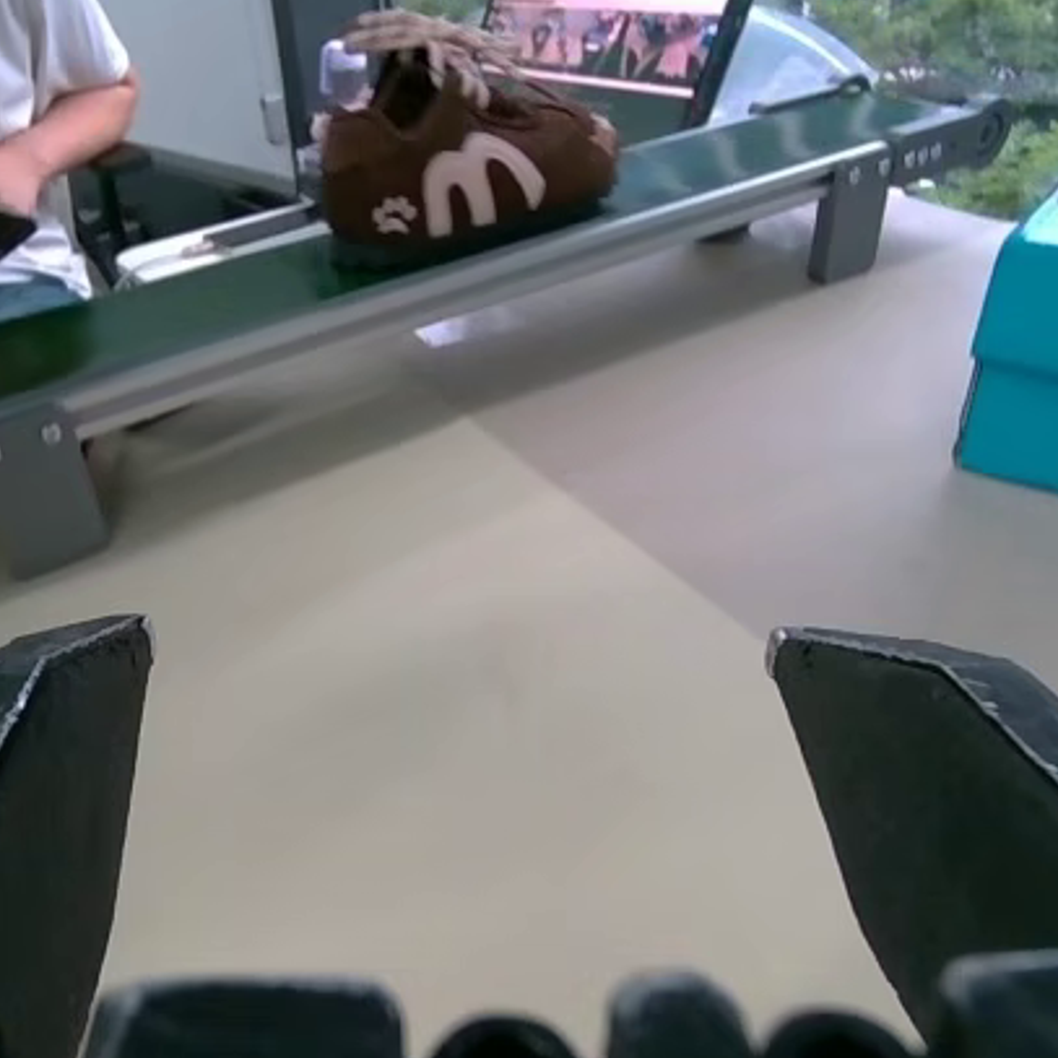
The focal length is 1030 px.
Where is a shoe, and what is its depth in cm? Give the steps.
Location: (466, 157)
Edge pixels: (321, 144), (609, 126)
Span in pixels = √((609 - 321)² + (144 - 126)²) = 289 px
Actual span ≈ 13.5 cm
Distance from the camera = focal length · actual span / span in pixels = 1030 · 13.5 / 289 = 48.1 cm
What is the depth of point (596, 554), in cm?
38.0
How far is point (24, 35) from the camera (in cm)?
93.9
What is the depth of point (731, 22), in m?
0.758
